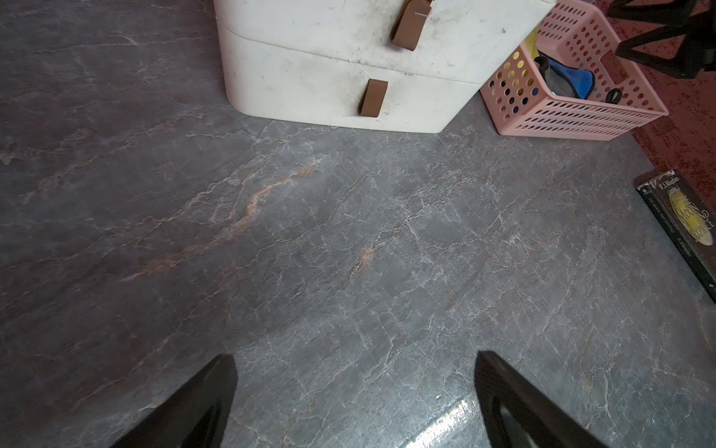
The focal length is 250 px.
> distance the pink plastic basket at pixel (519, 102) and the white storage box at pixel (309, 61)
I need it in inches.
11.8 in.
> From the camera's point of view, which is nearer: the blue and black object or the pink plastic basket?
The pink plastic basket.
